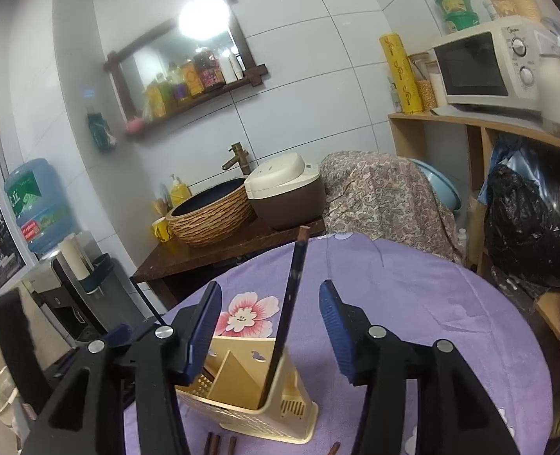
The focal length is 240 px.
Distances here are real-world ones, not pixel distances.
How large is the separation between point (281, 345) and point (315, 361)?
175 millimetres

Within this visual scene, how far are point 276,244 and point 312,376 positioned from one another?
501 mm

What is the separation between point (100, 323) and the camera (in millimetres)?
741

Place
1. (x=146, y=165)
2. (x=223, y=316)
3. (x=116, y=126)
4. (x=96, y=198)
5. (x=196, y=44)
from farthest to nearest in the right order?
(x=146, y=165) > (x=116, y=126) > (x=196, y=44) > (x=96, y=198) > (x=223, y=316)

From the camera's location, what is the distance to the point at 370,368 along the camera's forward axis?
0.216 feet

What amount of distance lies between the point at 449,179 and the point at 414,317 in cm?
95.7

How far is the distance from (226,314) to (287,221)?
1.154 ft

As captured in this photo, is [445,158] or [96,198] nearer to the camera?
[96,198]

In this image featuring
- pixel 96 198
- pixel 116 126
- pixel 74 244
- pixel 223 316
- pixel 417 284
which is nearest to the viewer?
pixel 417 284

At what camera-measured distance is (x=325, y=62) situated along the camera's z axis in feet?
2.999

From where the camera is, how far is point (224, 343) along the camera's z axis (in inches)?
8.51

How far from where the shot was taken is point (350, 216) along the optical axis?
71.7 cm

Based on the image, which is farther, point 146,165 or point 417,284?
point 146,165

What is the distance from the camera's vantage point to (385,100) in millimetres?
981

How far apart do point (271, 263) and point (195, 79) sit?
0.871 metres

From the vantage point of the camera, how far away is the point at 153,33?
2.520 feet

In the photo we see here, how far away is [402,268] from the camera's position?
0.403m

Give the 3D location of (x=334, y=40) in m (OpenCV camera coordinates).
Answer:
(0.269, -0.880, 0.860)

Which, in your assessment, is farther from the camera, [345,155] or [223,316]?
[345,155]

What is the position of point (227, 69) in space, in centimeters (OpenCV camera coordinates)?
(-22.2, -68.6, 86.1)

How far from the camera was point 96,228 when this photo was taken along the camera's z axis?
2.704ft

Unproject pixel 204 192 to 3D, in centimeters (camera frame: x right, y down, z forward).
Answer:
(-34.9, -16.3, 107.3)

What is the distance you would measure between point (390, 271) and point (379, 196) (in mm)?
337
